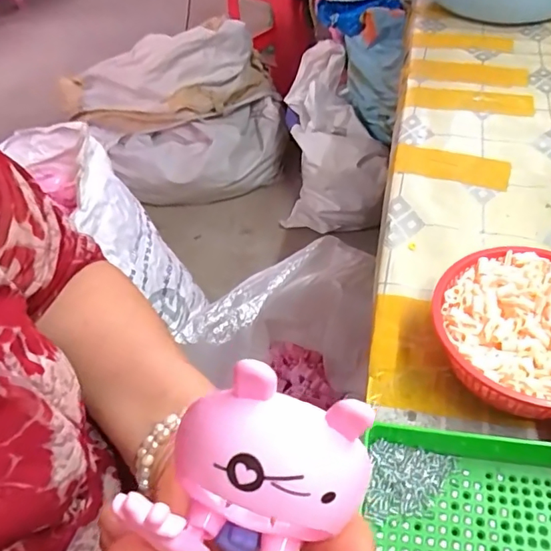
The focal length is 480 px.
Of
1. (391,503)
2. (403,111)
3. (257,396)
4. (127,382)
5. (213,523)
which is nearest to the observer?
(257,396)

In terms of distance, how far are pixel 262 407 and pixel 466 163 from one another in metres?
0.464

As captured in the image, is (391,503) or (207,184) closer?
(391,503)

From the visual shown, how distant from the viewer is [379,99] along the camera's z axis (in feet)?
3.893

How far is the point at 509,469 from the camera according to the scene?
0.892 feet

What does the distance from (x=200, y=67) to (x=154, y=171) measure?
33.5 cm

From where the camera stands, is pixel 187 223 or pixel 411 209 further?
pixel 187 223

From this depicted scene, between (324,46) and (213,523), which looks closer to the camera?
(213,523)

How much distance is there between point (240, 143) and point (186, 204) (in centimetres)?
24.4

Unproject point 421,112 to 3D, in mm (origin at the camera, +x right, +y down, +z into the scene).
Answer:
(182, -200, 579)

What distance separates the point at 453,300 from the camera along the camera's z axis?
1.061 feet

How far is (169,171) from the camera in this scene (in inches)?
57.12

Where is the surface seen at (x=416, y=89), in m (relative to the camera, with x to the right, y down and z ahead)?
(0.192, -0.249, 0.633)

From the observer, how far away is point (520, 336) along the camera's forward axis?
1.008 ft

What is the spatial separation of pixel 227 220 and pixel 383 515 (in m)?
1.274

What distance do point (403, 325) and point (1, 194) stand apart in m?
0.267

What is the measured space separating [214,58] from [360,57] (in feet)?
1.553

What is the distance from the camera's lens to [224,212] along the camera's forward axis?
4.881ft

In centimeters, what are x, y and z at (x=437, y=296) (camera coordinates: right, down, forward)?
(11.6, 1.5, 32.7)

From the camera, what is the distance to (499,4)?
2.575 feet

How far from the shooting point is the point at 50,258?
1.050 feet

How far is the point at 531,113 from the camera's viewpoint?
56.6 centimetres

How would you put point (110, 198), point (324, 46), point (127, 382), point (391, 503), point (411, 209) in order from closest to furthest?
1. point (391, 503)
2. point (127, 382)
3. point (411, 209)
4. point (110, 198)
5. point (324, 46)
